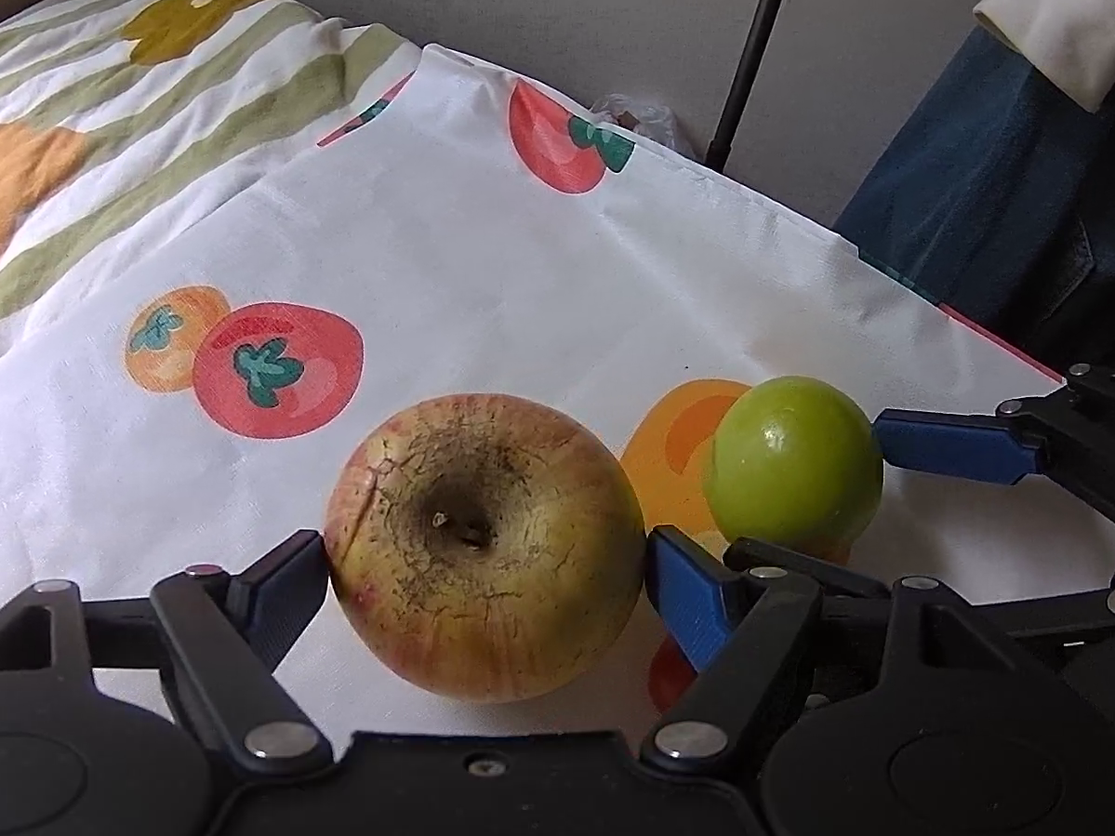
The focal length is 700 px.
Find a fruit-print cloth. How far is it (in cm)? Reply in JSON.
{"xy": [475, 240], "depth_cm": 27.2}
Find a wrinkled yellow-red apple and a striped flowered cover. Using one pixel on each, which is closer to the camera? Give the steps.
Wrinkled yellow-red apple: pixel (485, 525), depth ≈ 13.5 cm
Striped flowered cover: pixel (61, 143), depth ≈ 62.2 cm
Comparison: 13.5 < 62.2
Closer: wrinkled yellow-red apple
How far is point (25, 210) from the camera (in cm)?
56.1
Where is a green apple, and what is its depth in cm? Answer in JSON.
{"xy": [795, 467], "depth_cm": 16.2}
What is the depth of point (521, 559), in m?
0.128
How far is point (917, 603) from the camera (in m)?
0.082
